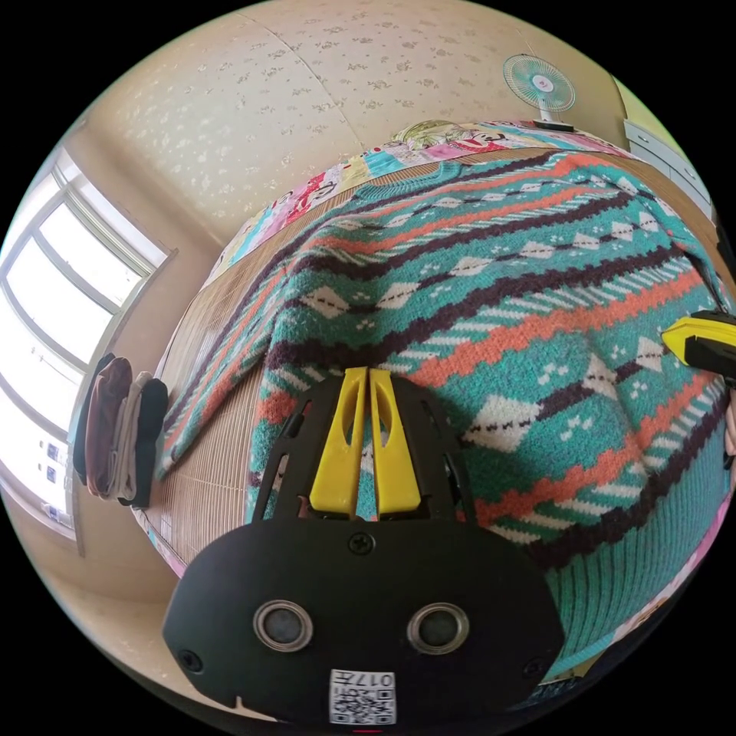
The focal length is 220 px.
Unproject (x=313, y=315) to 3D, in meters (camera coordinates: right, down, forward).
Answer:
(-0.052, -0.055, 0.193)

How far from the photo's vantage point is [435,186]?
0.299 m

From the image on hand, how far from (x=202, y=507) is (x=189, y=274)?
156.1 centimetres

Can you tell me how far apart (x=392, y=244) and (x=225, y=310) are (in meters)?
0.483

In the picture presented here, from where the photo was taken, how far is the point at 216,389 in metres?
0.270

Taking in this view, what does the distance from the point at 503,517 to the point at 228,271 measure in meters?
1.053

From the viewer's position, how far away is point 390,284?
22.6 cm

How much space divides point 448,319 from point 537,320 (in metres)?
0.072

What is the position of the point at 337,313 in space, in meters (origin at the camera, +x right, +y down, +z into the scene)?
(-0.032, -0.061, 0.207)

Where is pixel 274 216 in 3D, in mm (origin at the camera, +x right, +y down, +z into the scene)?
(-461, -761, 821)

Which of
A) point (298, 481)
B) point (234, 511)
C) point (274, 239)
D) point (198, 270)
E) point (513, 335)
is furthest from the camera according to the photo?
point (198, 270)

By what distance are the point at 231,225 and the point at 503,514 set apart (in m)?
1.977

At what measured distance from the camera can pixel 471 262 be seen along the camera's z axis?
19.3 centimetres

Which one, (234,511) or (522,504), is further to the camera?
(234,511)

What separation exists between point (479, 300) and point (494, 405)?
0.291 ft

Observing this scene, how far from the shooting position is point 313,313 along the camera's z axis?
19.2 centimetres

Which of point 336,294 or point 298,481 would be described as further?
point 336,294

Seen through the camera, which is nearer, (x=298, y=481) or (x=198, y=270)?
(x=298, y=481)

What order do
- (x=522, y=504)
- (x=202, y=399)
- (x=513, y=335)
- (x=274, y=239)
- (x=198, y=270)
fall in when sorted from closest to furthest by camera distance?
(x=522, y=504)
(x=513, y=335)
(x=202, y=399)
(x=274, y=239)
(x=198, y=270)

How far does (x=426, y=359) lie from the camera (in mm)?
170

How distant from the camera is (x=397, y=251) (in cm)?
24.7

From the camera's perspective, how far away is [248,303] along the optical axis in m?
0.361

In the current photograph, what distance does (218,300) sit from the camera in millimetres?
581
